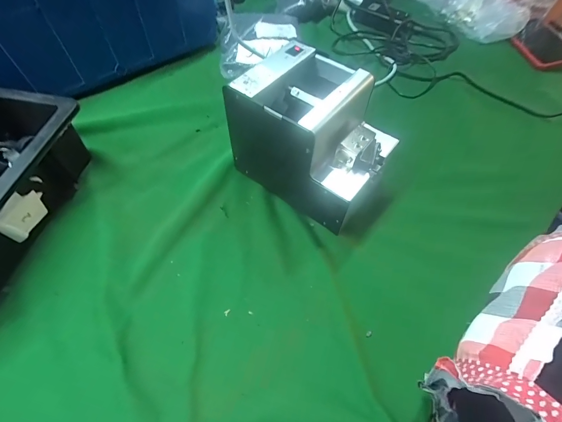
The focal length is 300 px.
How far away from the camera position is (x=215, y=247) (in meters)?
0.375

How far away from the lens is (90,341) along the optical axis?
0.309 m

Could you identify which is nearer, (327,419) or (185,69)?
(327,419)

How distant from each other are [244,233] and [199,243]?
0.190 ft

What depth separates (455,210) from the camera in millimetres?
422

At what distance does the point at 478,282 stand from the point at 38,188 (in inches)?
21.48

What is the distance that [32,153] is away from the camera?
1.116 ft

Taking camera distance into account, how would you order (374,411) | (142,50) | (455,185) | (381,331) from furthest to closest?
(142,50)
(455,185)
(381,331)
(374,411)

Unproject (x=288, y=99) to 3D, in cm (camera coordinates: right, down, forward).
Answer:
(0.9, -12.9, 34.3)

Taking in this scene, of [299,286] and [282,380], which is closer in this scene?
[282,380]

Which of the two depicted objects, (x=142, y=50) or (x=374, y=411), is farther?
(x=142, y=50)

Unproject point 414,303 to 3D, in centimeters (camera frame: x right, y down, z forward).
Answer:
(15.4, 10.7, 34.4)

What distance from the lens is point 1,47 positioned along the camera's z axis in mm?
409

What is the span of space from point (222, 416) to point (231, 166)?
1.013ft

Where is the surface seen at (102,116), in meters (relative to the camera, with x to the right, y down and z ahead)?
(-0.297, -0.157, 0.492)

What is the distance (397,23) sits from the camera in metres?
0.660

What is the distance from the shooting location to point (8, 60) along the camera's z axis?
0.424 m

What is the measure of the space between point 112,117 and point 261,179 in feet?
0.942

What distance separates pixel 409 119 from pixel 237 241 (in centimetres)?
38.3

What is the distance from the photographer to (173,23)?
54.0 centimetres

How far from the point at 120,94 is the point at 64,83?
0.080m

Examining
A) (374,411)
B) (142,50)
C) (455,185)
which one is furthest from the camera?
(142,50)

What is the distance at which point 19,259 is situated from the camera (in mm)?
356
